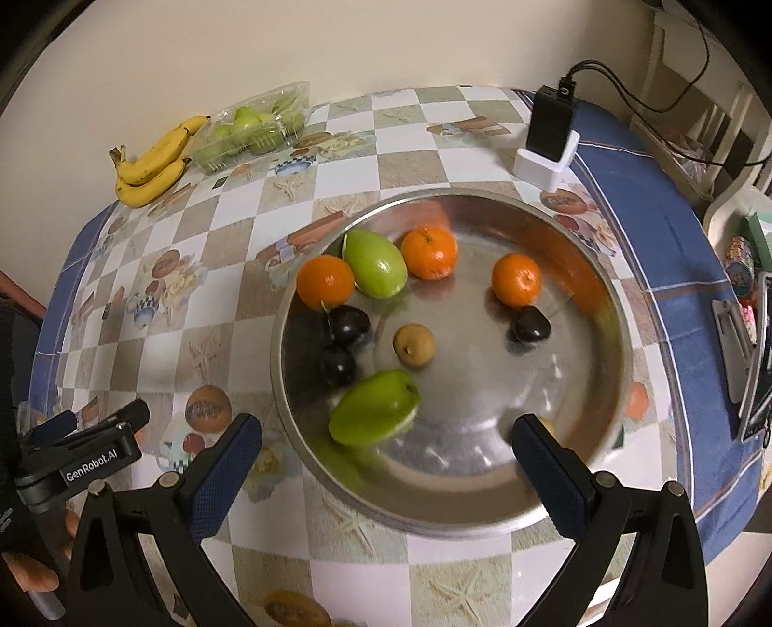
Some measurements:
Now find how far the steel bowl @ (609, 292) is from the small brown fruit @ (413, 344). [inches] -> 5.6 in
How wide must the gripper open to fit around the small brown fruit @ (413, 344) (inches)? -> 1.0 in
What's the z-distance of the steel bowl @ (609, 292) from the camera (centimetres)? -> 16.0 cm
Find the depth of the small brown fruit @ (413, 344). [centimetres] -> 18.0 cm
